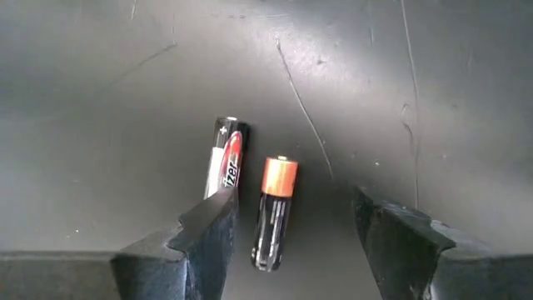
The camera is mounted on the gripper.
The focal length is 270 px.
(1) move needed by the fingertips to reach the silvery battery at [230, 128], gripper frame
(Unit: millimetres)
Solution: 27 mm left, then 22 mm up, then 24 mm forward.
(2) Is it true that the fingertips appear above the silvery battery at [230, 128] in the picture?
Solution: No.
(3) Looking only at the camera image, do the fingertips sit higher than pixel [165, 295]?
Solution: Yes.
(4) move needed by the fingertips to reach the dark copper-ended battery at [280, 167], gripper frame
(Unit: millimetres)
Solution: 5 mm left, then 6 mm up, then 15 mm forward.
